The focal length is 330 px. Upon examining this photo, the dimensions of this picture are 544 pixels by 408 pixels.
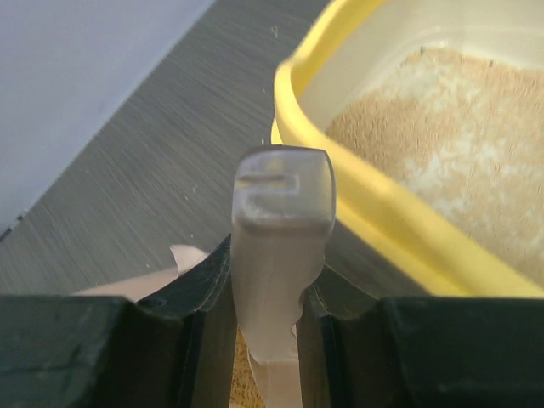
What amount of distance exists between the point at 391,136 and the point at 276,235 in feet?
1.088

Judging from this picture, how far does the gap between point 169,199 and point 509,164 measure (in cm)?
40.2

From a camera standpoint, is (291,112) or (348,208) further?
(348,208)

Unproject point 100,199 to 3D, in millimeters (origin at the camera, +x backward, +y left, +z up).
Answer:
(-511, 266, 7)

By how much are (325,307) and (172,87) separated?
1.772 feet

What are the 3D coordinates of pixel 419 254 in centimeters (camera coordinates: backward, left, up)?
(-23.7, -10.4, -3.6)

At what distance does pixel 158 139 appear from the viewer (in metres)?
0.510

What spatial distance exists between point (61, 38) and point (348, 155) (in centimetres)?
52.2

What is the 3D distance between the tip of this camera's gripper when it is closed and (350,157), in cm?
11.2

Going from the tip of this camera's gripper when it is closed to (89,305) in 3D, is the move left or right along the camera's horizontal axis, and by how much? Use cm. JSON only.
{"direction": "left", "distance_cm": 1.6}

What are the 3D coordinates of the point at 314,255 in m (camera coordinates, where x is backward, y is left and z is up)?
(-0.090, -0.011, -0.014)

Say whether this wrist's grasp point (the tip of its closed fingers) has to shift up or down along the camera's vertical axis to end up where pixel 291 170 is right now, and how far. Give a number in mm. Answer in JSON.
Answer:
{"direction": "up", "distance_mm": 27}

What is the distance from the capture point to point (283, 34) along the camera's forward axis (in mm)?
493

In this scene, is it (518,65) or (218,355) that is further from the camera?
(518,65)

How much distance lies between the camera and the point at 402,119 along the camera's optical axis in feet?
1.243

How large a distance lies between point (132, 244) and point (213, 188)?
0.460ft

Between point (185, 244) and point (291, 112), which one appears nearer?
point (291, 112)

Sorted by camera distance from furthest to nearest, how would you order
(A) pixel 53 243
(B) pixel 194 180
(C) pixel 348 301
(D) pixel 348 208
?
(A) pixel 53 243 > (B) pixel 194 180 > (D) pixel 348 208 > (C) pixel 348 301

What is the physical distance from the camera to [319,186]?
87mm

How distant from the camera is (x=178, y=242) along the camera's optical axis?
0.433 m

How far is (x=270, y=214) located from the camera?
0.082 meters

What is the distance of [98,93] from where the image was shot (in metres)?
0.590

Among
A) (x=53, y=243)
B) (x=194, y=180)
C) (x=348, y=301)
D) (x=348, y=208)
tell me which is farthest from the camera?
(x=53, y=243)

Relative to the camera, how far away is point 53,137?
585 mm

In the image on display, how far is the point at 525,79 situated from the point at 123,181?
0.526 meters

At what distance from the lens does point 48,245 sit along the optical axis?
0.517m

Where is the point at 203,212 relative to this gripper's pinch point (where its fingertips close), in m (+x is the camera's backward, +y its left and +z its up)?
(-0.286, 0.088, 0.007)
